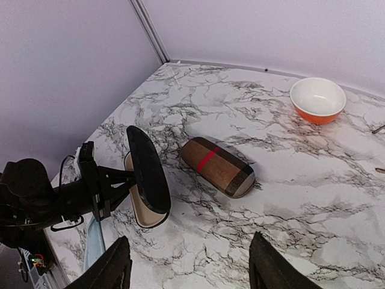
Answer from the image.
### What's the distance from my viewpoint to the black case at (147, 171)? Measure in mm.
279 mm

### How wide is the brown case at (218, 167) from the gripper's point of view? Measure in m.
0.061 m

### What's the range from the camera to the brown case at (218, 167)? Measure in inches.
13.6 in

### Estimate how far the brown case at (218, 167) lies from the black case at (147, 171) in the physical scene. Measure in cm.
12.5 cm

